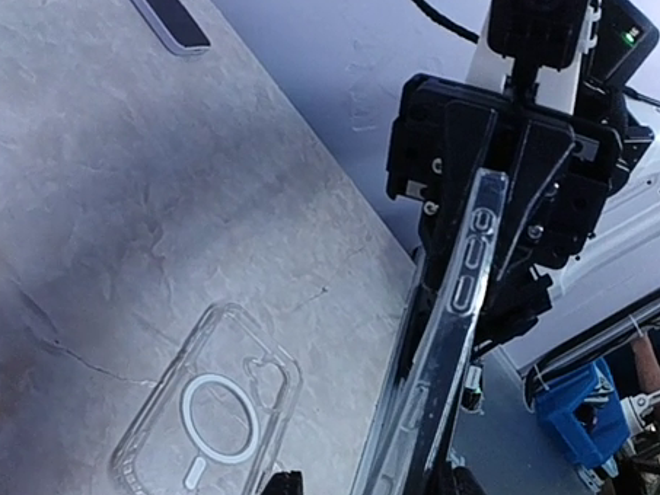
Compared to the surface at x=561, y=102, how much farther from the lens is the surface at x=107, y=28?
7.8 inches
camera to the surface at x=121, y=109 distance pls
14.2 inches
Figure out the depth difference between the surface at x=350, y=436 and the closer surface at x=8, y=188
4.9 inches
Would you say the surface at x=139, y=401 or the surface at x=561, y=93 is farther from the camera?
the surface at x=139, y=401
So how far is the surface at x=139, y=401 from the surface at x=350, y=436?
6.9 inches
